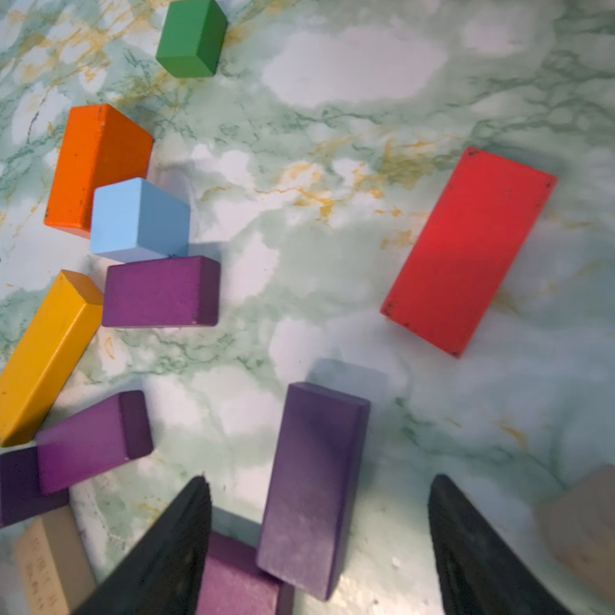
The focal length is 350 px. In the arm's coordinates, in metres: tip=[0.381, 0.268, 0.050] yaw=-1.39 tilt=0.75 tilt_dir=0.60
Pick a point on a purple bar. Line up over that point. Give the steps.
Purple bar: pixel (312, 466)
Spot straight below the gripper: (336, 474)
Offset right in the picture ≈ -0.009 m
Offset up in the picture ≈ 0.002 m
Picture right, in the arm's axes = (cos(yaw), sin(yaw)) = (cos(-1.39), sin(-1.39)) = (0.180, -0.984)
Picture up, in the arm's axes = (-sin(yaw), cos(yaw)) = (0.984, 0.180)
Move = offset right · picture right + offset up · picture up = -0.009 · (0.180, -0.984) + 0.002 · (0.984, 0.180) = (0.000, 0.009) m
Target = tip + move = (0.381, 0.268) + (0.000, 0.009) = (0.381, 0.277) m
Distance to move = √(0.000² + 0.009²) = 0.009 m
Lined up before the move (within 0.02 m)? 0.009 < 0.02, so yes
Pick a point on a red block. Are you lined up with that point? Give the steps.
Red block: pixel (469, 252)
Spot straight below the gripper: (336, 474)
Offset right in the picture ≈ 0.046 m
Offset up in the picture ≈ 0.067 m
Picture right, in the arm's axes = (cos(yaw), sin(yaw)) = (cos(-1.39), sin(-1.39)) = (0.180, -0.984)
Picture up, in the arm's axes = (-sin(yaw), cos(yaw)) = (0.984, 0.180)
Move = offset right · picture right + offset up · picture up = 0.046 · (0.180, -0.984) + 0.067 · (0.984, 0.180) = (0.074, -0.033) m
Target = tip + move = (0.381, 0.268) + (0.074, -0.033) = (0.455, 0.235) m
Distance to move = √(0.074² + (-0.033)²) = 0.081 m
Lined up (within 0.02 m)? 0.081 ≥ 0.02, so no
